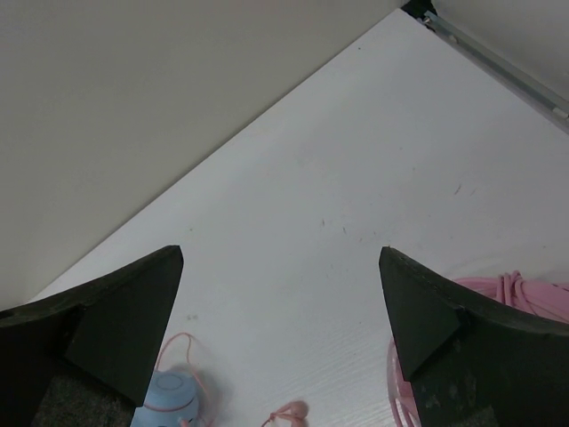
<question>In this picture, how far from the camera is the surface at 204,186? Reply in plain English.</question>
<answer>Relative to the camera, the surface at 204,186 sits at a depth of 0.683 m.</answer>
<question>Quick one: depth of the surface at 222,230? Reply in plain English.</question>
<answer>The z-distance from the camera to the surface at 222,230 is 0.599 m.</answer>
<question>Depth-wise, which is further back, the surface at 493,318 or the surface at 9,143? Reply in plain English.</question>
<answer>Looking at the surface at 493,318 and the surface at 9,143, the one further back is the surface at 9,143.</answer>
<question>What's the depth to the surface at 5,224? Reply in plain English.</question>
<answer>The scene depth at the surface at 5,224 is 0.692 m.</answer>
